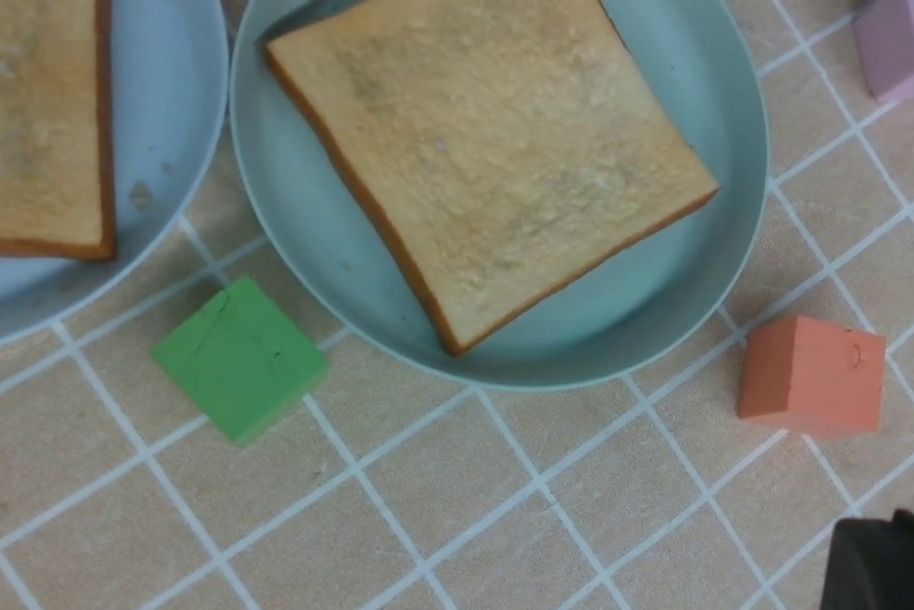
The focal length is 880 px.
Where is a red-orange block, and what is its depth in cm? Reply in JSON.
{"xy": [814, 366], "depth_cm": 30.3}
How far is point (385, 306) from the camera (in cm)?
29.6
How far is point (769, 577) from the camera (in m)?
0.323
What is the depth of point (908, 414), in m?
0.350
